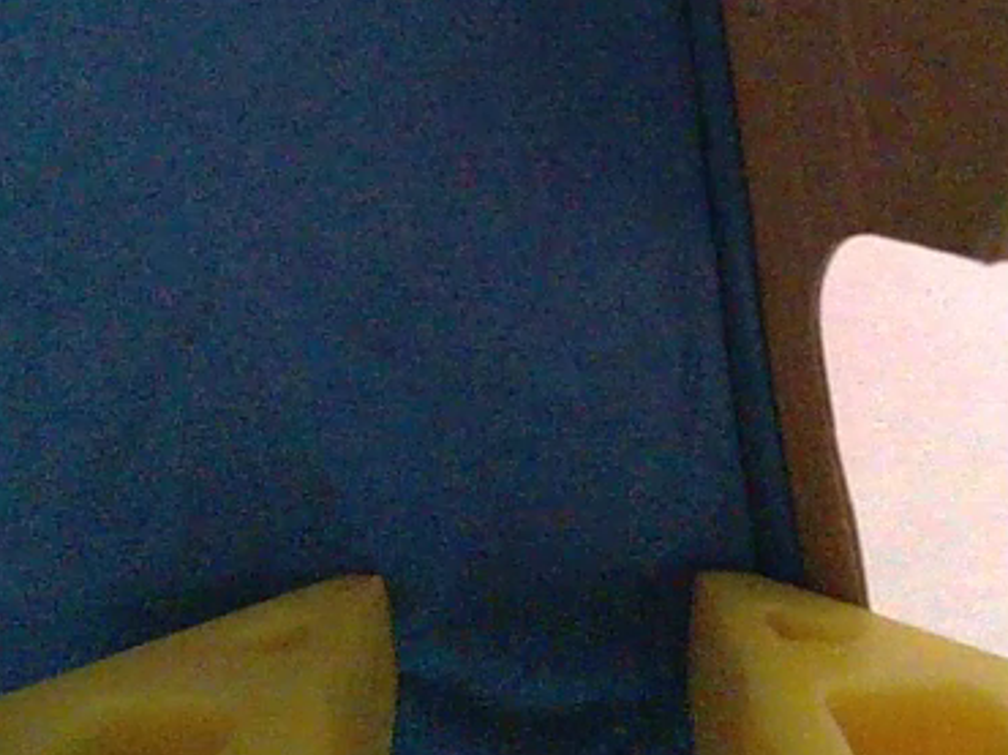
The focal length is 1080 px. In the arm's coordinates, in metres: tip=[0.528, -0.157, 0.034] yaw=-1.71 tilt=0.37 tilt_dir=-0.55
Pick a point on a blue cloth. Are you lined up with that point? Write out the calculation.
Blue cloth: pixel (197, 156)
Spot straight below the gripper: (536, 618)
Error right in the image ≈ -0.027 m
Error up in the image ≈ 0.042 m
Image right, in the arm's axes = (cos(yaw), sin(yaw)) = (cos(-1.71), sin(-1.71)) = (-0.139, -0.990)
Image up, in the arm's axes = (-sin(yaw), cos(yaw)) = (0.990, -0.139)
Move = error right × image right + error up × image up = -0.027 × (-0.139, -0.990) + 0.042 × (0.990, -0.139) = (0.045, 0.021) m
Goal = tip + move = (0.528, -0.157) + (0.045, 0.021) = (0.573, -0.136) m
Length of the move = √(0.045² + 0.021²) = 0.050 m
Lined up (within 0.02 m)? 0.050 ≥ 0.02, so no
